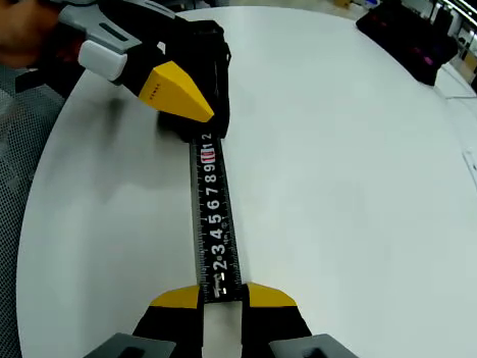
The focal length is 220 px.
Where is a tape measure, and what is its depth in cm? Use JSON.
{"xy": [219, 275], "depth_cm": 10.8}
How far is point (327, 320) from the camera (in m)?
0.108
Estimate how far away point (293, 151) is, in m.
0.175
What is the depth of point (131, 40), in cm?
11.7
